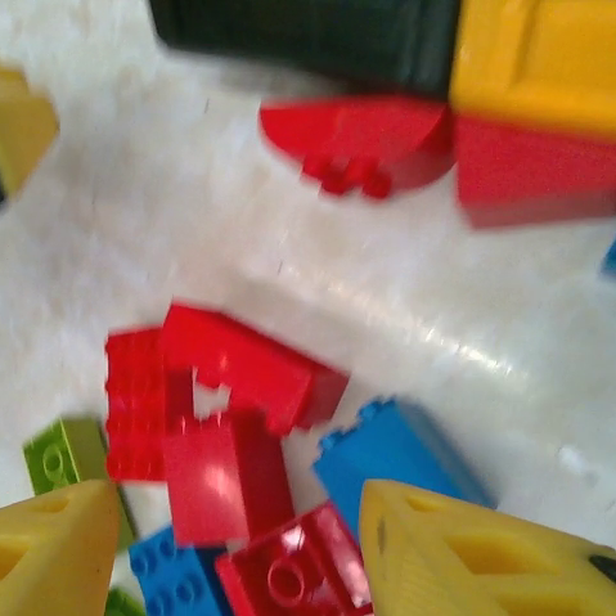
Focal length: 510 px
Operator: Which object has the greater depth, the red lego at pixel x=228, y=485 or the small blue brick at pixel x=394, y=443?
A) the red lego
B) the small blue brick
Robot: A
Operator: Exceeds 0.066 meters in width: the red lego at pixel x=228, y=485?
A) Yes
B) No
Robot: B
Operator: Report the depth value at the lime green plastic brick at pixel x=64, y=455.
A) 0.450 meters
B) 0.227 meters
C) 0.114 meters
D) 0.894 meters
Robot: B
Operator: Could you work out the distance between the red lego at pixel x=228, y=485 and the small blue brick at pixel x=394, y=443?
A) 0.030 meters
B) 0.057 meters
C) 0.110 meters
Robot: B
